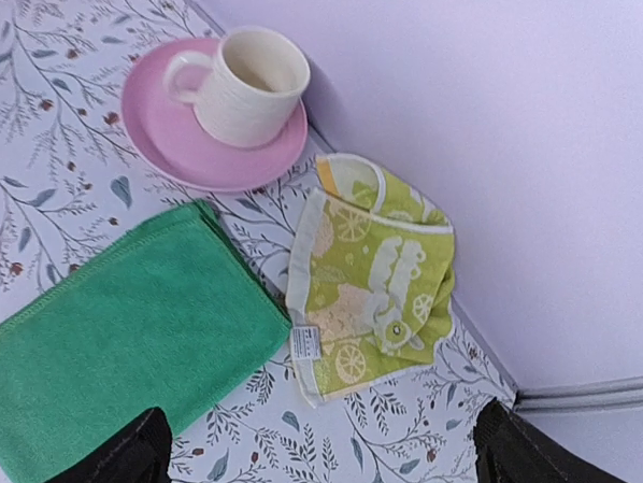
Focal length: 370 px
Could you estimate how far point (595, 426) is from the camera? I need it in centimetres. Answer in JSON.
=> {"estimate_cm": 36}
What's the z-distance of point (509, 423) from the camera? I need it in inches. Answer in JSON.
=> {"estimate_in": 3}
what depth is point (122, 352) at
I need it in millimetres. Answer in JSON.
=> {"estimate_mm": 242}
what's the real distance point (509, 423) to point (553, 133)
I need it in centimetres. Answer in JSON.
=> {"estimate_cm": 28}
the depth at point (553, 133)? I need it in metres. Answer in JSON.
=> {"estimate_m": 0.27}
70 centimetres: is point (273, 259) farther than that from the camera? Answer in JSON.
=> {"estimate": false}
